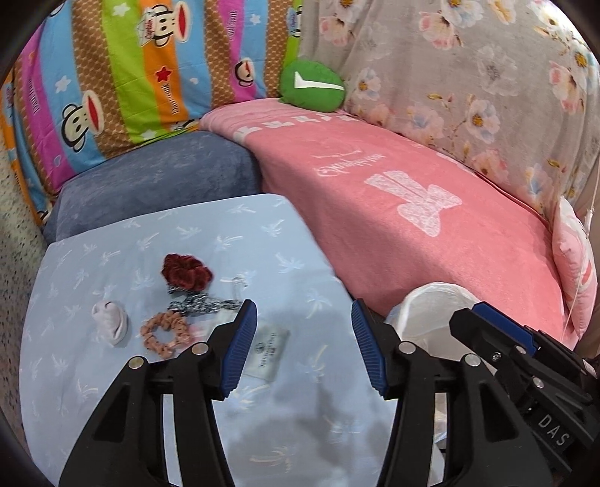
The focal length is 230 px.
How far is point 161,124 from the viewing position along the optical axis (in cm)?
71.9

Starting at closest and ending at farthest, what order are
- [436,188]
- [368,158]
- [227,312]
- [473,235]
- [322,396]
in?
[322,396], [227,312], [473,235], [436,188], [368,158]

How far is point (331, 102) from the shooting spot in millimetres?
1038

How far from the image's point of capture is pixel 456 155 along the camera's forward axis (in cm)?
79.4

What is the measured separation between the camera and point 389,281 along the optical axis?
18.47 inches

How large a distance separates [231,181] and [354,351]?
64.0 cm

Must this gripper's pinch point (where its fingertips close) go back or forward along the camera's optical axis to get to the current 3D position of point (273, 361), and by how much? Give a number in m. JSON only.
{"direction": "forward", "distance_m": 0.129}

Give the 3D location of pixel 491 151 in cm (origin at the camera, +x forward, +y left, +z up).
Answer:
(64.4, -75.2, 37.6)

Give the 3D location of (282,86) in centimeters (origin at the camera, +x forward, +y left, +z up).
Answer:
(100.7, 12.2, 83.6)

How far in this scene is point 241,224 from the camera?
43.4 centimetres

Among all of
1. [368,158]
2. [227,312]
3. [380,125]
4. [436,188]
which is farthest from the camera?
[380,125]

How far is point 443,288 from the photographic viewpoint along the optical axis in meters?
0.356

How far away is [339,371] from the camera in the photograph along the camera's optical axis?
25.9 cm

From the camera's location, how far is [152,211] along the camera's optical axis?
53.9 cm

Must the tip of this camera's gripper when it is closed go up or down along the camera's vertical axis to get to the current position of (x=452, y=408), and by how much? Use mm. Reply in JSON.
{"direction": "down", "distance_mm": 24}

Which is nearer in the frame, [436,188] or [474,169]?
[436,188]

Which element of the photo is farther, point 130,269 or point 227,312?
point 130,269

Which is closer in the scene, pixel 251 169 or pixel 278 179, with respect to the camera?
pixel 278 179

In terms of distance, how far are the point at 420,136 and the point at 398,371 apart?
1094mm

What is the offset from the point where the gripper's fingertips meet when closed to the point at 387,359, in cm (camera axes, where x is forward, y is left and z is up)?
(-5.7, -3.0, -0.7)

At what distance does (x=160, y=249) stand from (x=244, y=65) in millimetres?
920

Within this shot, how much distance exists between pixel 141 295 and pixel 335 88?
48.29 inches

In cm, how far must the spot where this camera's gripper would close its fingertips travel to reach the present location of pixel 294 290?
21.6

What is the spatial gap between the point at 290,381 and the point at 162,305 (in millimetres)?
213

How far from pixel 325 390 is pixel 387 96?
1.144 metres

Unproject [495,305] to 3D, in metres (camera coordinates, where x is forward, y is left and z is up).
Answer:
(0.311, -0.355, -0.114)

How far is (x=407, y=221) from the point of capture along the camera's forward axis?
436 millimetres
